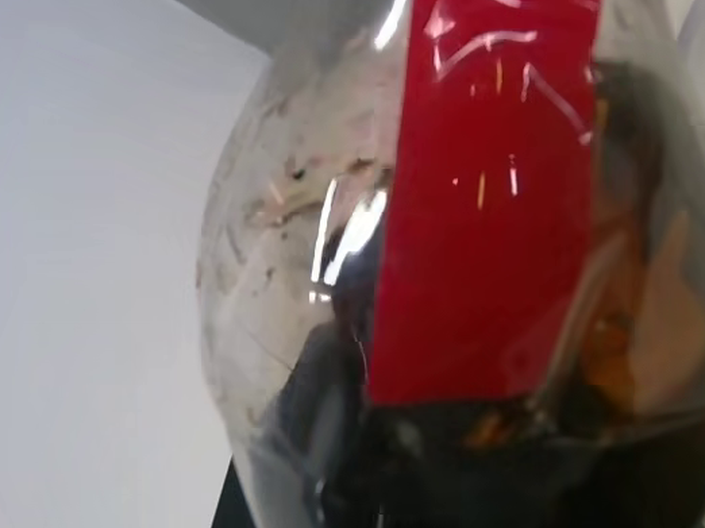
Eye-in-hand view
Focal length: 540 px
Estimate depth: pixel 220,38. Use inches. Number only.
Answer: 32.6
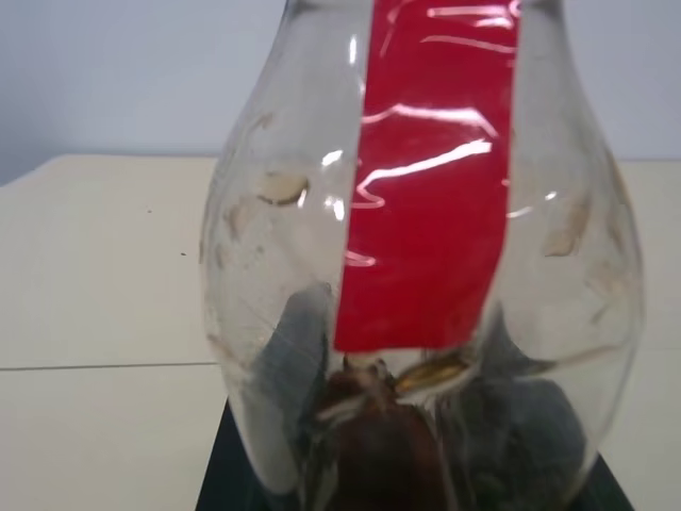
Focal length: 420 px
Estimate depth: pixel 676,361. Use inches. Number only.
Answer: 9.3
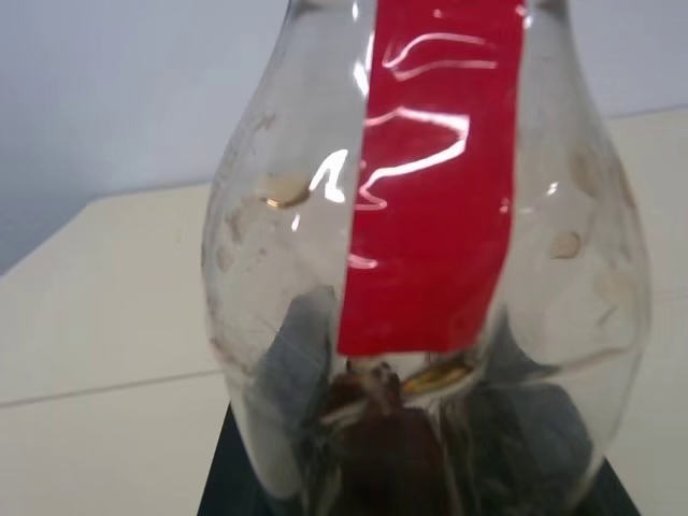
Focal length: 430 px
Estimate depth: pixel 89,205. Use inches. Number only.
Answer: 25.1
